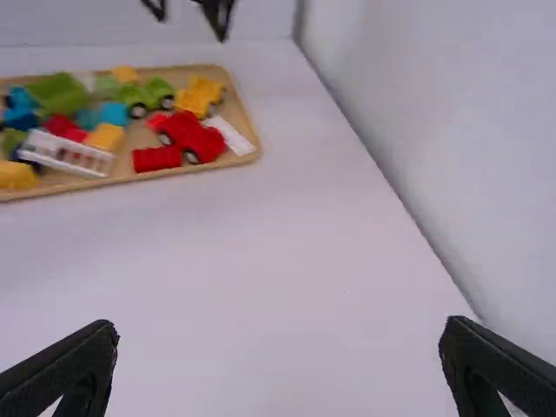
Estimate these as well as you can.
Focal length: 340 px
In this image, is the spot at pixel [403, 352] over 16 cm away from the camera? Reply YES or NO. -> YES
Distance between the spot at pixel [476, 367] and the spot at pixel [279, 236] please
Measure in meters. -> approximately 0.364 m
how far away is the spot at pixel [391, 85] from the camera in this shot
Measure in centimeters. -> approximately 52.5 cm
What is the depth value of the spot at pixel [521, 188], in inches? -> approximately 14.1 in
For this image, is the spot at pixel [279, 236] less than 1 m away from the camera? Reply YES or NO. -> YES
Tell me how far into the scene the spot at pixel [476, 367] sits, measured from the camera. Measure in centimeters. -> approximately 7.8 cm
